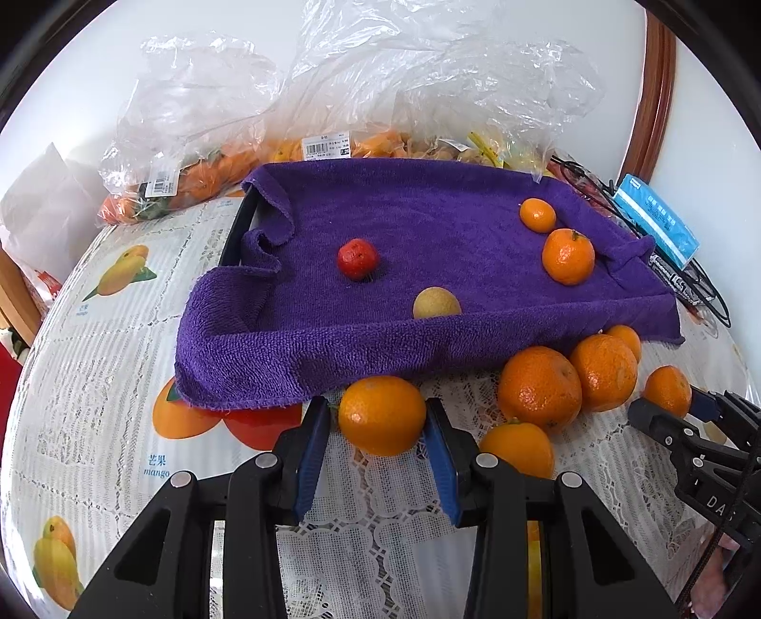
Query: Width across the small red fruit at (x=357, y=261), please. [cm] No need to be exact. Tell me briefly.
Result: About 2 centimetres across.
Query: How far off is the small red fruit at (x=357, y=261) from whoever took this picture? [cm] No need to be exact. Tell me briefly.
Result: About 16 centimetres.
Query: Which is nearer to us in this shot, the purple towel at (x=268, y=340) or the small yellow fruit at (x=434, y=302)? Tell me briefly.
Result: The purple towel is the nearer one.
